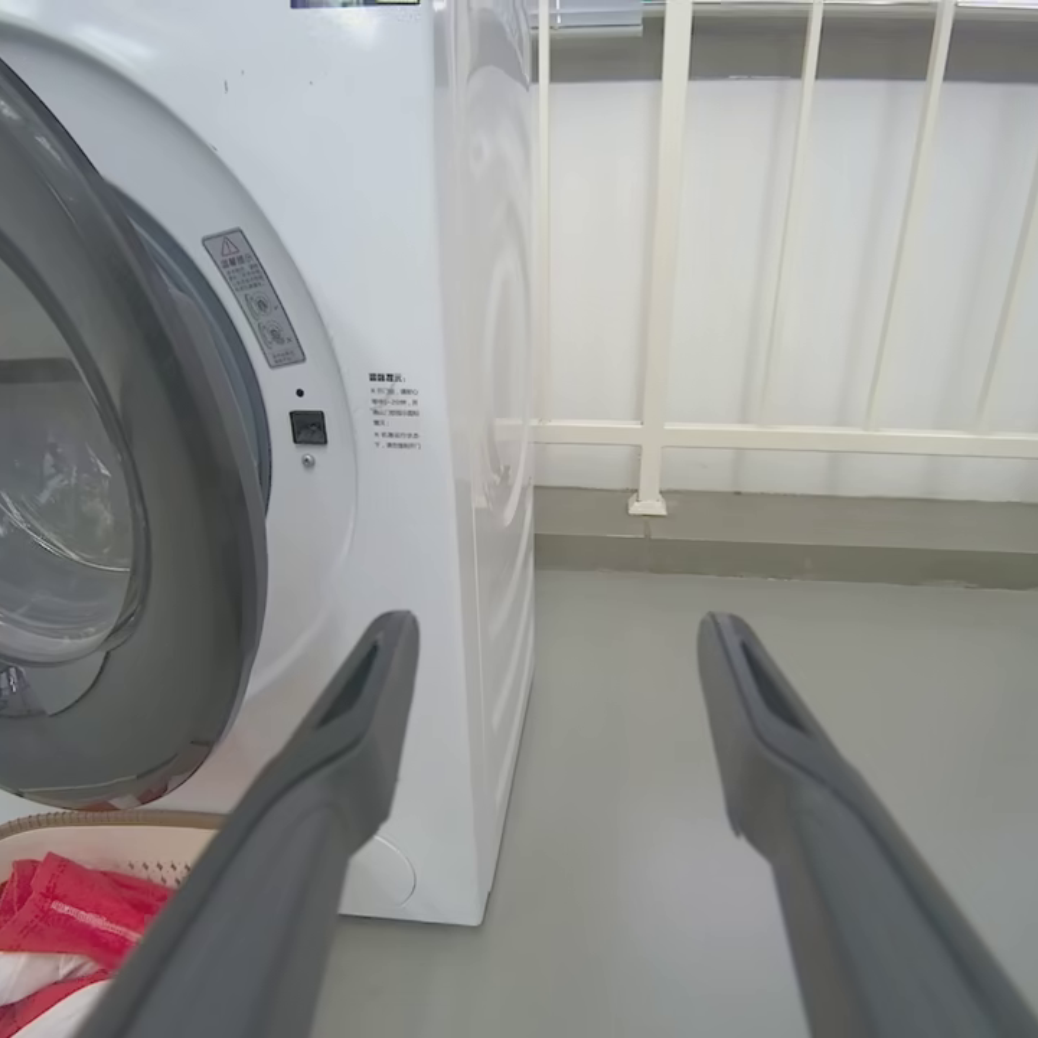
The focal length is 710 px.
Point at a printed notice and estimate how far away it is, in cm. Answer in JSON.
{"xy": [392, 394], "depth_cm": 42.8}
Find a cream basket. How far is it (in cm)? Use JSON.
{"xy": [162, 831], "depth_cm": 59.8}
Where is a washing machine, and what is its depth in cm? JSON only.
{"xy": [71, 278], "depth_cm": 31.6}
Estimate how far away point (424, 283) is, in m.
0.400
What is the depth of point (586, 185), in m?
1.288
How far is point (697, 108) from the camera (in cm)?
122.1
